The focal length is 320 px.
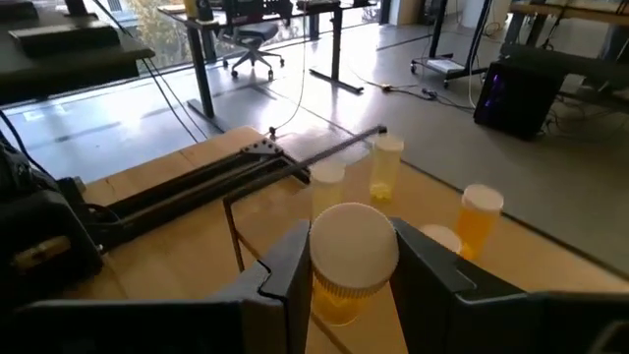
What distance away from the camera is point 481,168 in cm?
204.3

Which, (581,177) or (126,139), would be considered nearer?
(581,177)

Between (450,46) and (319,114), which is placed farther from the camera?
(450,46)

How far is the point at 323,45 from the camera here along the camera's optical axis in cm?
389.1

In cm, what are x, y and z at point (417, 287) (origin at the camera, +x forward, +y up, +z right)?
(7.6, -2.6, 2.3)

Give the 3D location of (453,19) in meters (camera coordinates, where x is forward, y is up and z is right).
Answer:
(4.435, 2.216, 1.869)

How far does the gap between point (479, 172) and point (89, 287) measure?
6.791 ft

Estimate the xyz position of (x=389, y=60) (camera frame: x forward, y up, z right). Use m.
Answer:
(3.774, 1.385, 0.823)

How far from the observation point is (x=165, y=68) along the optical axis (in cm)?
335.6

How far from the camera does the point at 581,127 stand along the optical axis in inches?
99.32

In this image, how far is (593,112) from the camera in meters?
2.672

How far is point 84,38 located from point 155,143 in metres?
1.785

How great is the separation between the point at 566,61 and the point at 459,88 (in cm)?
94.8

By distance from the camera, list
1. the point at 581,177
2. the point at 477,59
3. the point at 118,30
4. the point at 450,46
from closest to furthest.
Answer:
the point at 118,30
the point at 581,177
the point at 477,59
the point at 450,46

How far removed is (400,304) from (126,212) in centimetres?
50.2

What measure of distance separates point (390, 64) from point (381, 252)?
152.52 inches

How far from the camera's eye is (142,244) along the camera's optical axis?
1.465 feet

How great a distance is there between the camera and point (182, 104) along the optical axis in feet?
9.181

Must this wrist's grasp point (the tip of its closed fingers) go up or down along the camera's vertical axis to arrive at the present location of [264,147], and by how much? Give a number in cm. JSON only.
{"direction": "up", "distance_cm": 7.4}

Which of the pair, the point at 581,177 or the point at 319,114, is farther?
the point at 319,114

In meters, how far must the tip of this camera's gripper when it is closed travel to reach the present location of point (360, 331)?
0.129

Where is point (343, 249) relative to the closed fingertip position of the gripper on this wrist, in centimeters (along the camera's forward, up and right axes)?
(-2.3, -0.1, -0.4)

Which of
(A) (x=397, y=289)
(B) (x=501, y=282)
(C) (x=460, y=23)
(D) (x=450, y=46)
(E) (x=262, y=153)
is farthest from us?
(C) (x=460, y=23)

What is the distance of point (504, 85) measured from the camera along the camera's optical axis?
2311 mm

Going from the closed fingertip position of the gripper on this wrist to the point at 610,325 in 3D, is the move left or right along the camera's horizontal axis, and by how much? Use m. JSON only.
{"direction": "right", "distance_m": 0.022}

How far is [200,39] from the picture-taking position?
7.229 feet

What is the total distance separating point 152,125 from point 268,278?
284.1cm
